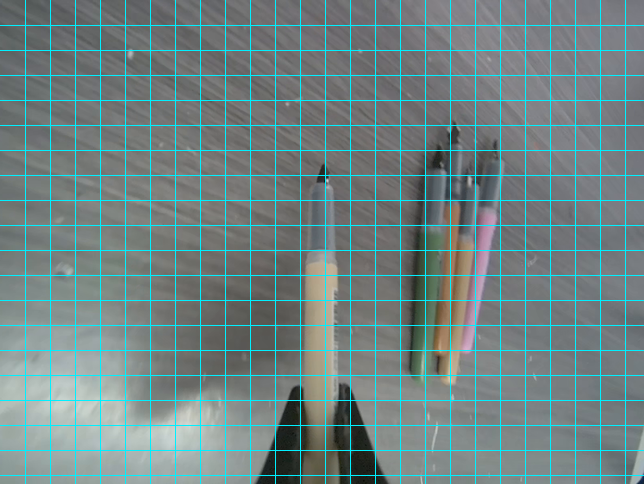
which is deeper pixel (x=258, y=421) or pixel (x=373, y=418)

Pixel (x=373, y=418).

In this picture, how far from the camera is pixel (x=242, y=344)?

4.5in.

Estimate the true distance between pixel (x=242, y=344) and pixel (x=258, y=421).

1.4in.

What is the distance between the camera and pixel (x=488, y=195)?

6.4in.

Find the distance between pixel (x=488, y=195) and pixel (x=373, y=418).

5.4in.

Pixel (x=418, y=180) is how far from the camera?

5.9in.

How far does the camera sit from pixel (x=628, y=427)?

12.3in.

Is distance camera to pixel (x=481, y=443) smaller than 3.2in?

No.

